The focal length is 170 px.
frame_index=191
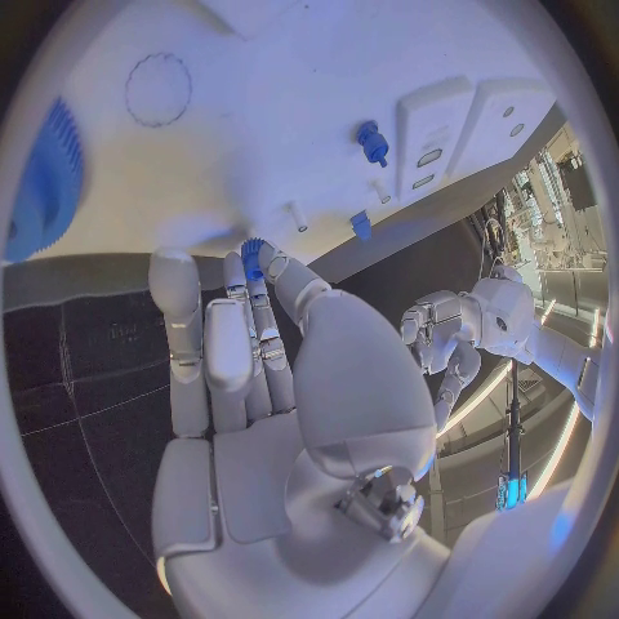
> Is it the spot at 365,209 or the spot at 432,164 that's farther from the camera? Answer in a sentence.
The farther one is the spot at 365,209.
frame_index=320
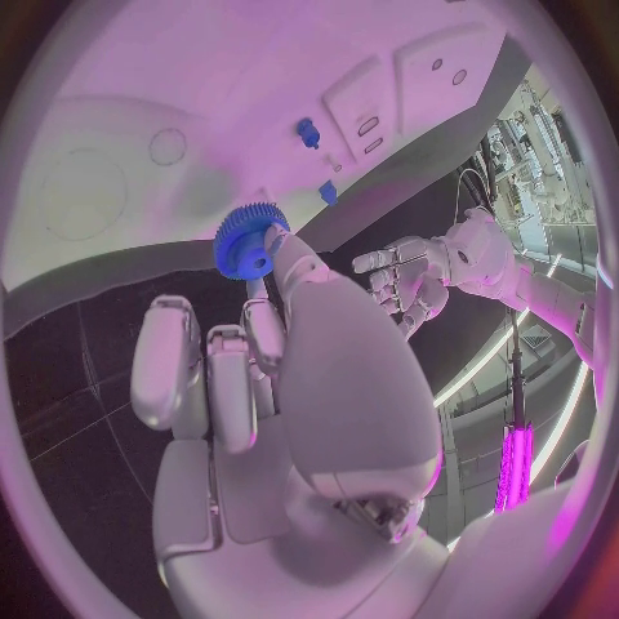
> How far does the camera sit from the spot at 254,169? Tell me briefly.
Close to 5.2 inches.
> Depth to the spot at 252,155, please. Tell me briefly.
4.6 inches, roughly.
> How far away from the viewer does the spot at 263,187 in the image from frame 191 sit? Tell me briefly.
Maybe 3.8 inches.
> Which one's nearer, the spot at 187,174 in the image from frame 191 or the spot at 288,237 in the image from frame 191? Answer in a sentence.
The nearer one is the spot at 187,174 in the image from frame 191.
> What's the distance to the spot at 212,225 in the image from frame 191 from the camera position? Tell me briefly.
Maybe 4.1 inches.
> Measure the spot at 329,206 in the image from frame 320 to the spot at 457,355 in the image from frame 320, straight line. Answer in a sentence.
That's roughly 50.5 inches.
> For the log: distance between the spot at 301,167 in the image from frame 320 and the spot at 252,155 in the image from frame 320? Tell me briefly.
approx 2.5 inches
